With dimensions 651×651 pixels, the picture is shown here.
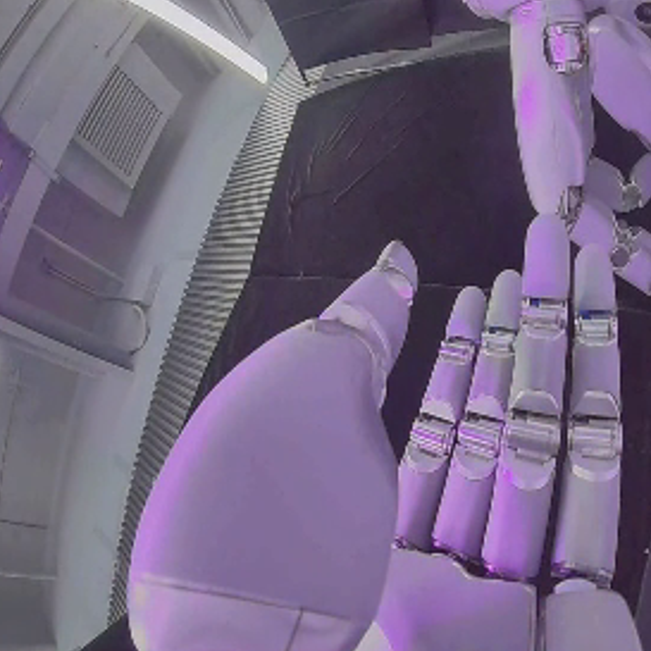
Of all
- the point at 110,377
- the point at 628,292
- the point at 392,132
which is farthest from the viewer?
the point at 110,377

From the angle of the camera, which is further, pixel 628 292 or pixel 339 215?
pixel 339 215

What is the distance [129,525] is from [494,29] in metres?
2.297

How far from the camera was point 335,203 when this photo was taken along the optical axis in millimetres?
1084

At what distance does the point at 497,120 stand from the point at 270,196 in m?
0.893

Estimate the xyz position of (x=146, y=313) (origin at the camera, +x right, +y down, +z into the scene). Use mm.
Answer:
(-1009, -69, 1695)

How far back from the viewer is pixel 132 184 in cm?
196.0

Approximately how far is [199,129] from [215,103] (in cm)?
21.3

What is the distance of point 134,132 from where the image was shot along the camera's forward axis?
1.884 meters

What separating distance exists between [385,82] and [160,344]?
140.6 cm

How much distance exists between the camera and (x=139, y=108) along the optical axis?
1.877 meters

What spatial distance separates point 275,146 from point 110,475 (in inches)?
62.21

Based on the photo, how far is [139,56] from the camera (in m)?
1.786

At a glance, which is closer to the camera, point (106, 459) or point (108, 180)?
point (106, 459)

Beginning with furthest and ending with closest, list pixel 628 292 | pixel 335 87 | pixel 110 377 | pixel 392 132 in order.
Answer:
pixel 110 377 → pixel 335 87 → pixel 392 132 → pixel 628 292

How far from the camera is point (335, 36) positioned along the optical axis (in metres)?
1.154

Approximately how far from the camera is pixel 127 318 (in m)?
1.777

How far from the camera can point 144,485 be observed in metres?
1.312

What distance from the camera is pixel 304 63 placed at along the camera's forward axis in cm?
129.5

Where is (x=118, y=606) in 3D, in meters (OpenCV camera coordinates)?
(-1.026, 1.023, 1.137)

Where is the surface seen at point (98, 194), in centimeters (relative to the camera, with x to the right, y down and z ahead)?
(-147.2, -69.8, 179.4)

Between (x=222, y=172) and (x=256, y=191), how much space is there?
433 mm

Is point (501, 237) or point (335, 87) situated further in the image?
point (335, 87)
